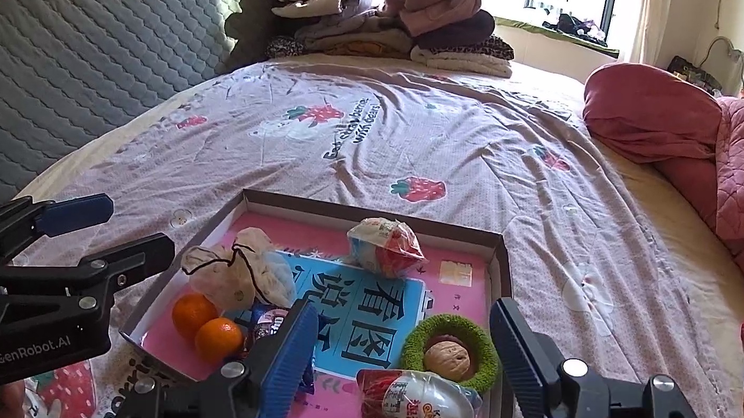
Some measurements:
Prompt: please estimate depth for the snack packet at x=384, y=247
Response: 27.3cm from the camera.

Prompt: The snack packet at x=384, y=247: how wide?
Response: It's about 5.6cm across.

